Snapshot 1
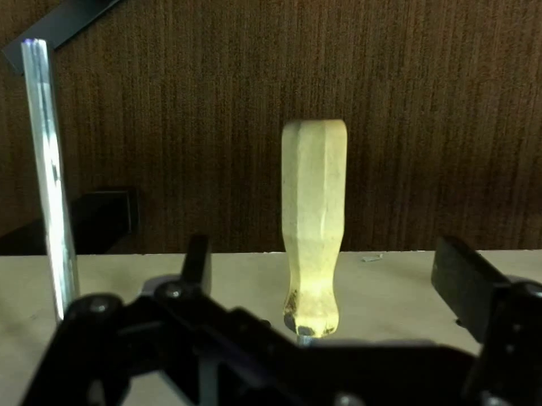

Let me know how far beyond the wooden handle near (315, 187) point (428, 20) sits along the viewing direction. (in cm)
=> About 79.1 cm
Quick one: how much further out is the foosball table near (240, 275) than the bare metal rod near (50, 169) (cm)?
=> About 21.3 cm
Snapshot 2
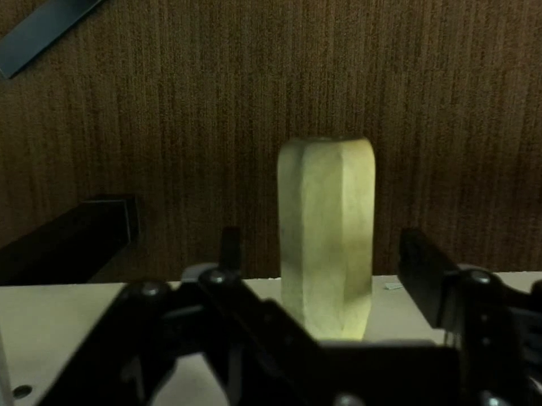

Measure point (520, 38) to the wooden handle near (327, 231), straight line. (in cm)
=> About 102.5 cm
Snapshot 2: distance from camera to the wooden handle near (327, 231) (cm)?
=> About 13.7 cm
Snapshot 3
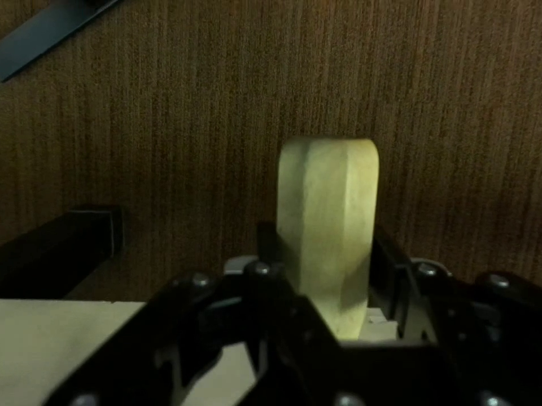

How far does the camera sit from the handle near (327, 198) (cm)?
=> About 13.3 cm
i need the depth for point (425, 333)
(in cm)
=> About 10.2 cm
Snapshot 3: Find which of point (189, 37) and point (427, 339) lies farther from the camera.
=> Point (189, 37)
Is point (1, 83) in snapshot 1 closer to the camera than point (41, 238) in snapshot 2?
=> No
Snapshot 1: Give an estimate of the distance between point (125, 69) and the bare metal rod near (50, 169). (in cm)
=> About 86.6 cm
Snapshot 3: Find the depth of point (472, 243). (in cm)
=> About 105.5 cm
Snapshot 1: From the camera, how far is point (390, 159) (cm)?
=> About 107.7 cm
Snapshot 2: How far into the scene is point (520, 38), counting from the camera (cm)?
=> About 94.0 cm
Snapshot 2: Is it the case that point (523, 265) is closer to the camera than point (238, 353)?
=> No
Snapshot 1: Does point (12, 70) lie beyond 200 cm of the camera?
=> No
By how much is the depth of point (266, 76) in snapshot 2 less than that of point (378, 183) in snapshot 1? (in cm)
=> 15.2 cm
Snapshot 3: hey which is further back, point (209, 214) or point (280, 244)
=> Point (209, 214)
